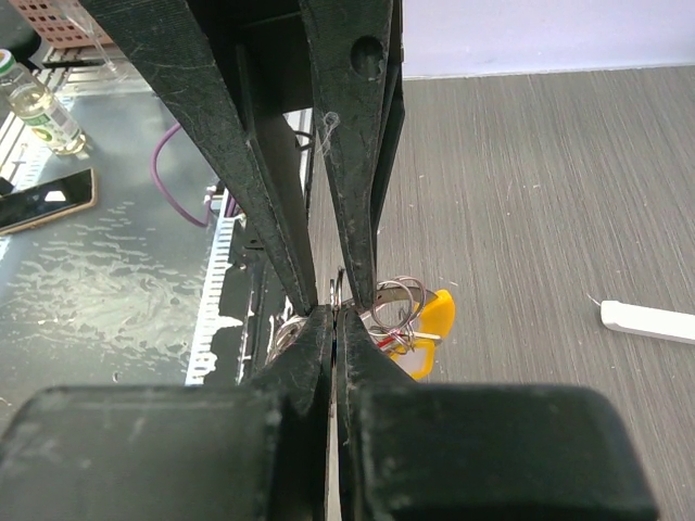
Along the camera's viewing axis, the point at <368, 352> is 0.10 meters out.
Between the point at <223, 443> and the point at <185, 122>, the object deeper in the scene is the point at <185, 122>.
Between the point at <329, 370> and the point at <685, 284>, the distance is 0.61 meters.
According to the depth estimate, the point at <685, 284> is 0.53 meters from the camera.
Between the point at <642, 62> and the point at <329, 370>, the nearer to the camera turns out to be the point at <329, 370>.
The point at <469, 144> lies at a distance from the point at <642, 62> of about 0.39 meters.
